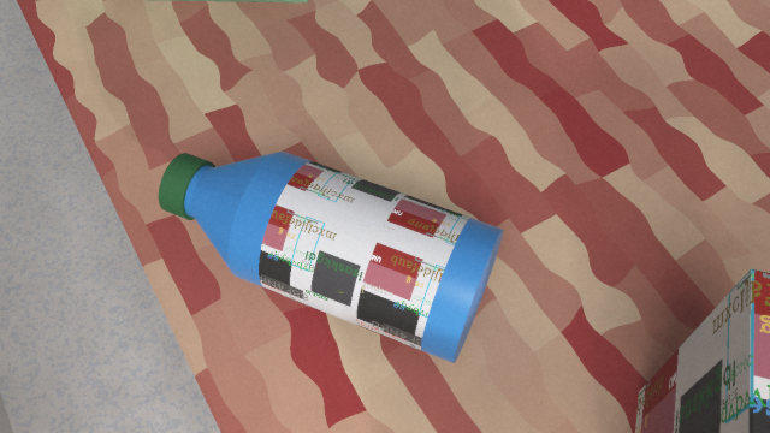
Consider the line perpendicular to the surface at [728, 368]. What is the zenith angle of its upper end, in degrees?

90

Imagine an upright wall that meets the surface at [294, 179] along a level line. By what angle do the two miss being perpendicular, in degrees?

12

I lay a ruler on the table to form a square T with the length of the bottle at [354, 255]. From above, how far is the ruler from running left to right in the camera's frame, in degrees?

66

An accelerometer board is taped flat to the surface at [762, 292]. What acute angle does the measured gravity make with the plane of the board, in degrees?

90

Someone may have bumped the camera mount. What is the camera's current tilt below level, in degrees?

59

